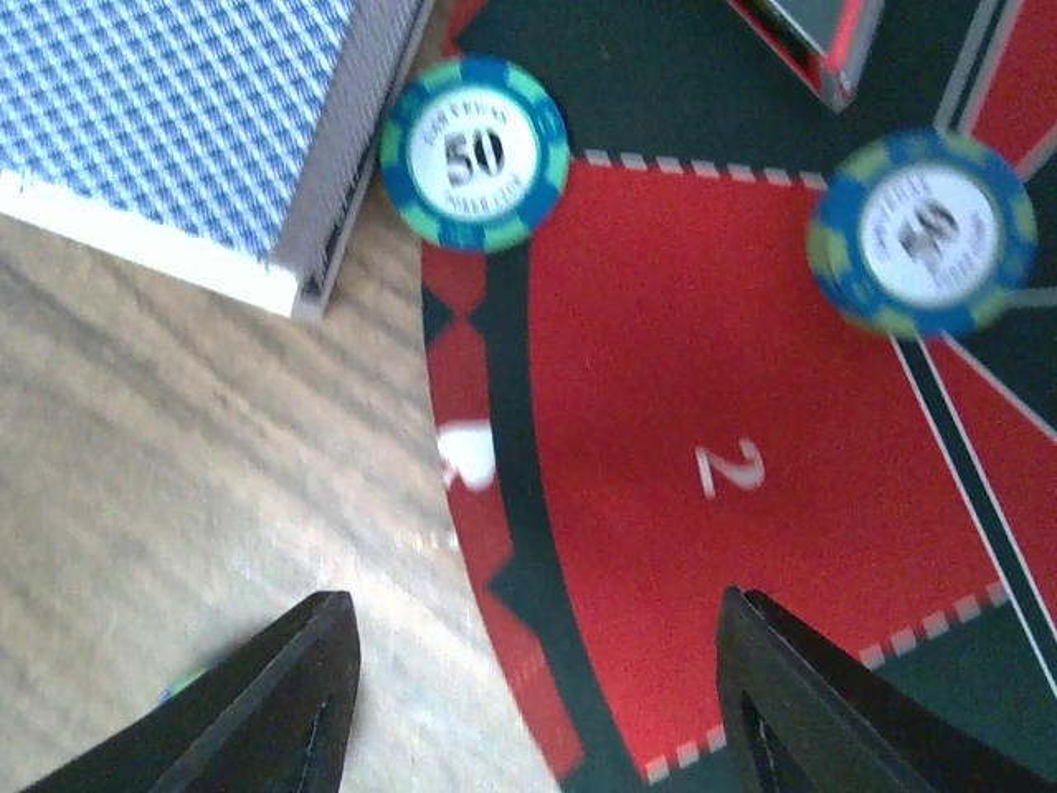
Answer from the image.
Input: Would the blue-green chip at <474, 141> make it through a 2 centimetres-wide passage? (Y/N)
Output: N
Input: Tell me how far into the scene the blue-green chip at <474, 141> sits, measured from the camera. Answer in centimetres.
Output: 13.5 centimetres
